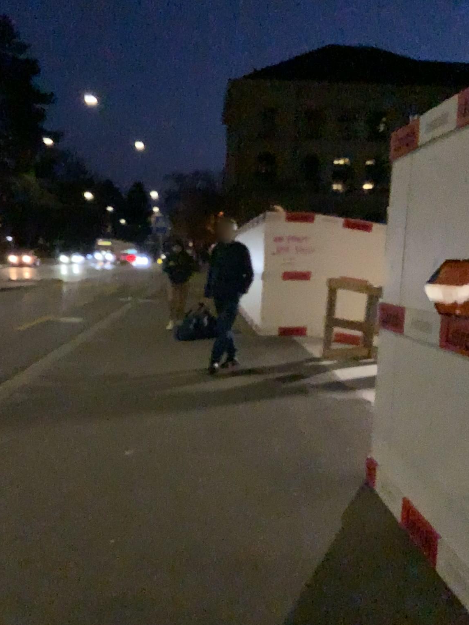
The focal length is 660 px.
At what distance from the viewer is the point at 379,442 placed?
12.2 ft

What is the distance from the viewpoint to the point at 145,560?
115 inches

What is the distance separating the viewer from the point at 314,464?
4.34 meters

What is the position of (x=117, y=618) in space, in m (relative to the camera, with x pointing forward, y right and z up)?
(2.43, -0.44, -1.14)

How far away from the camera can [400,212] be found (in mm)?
3536

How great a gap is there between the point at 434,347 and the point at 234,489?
1.52m

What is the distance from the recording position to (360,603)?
262cm

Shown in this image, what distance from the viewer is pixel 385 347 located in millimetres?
3700

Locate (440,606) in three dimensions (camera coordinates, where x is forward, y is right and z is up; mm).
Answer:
(2608, 811, -1157)

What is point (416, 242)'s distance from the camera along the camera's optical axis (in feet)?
11.5

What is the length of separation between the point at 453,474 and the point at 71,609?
1646 mm

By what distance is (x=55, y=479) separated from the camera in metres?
3.90

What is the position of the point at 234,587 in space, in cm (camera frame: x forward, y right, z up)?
(270, 0, -113)

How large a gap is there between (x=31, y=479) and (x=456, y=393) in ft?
8.18

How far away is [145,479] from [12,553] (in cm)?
112

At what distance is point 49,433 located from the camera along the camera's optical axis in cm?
490
